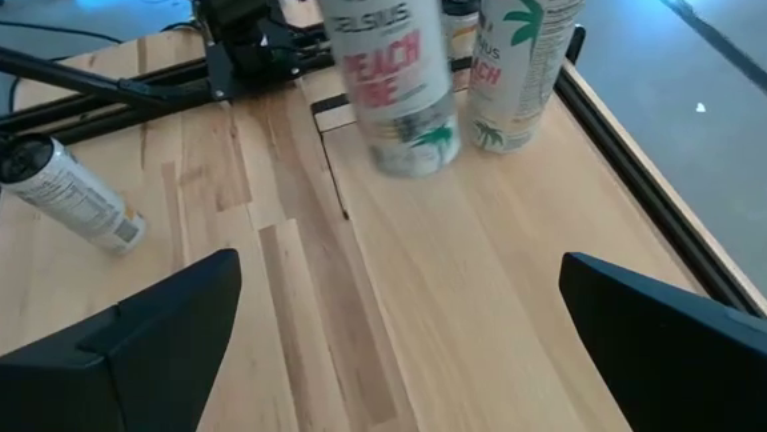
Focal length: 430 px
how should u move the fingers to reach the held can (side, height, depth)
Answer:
Left 0.1 in, then up 1.7 in, then forward 4.5 in.
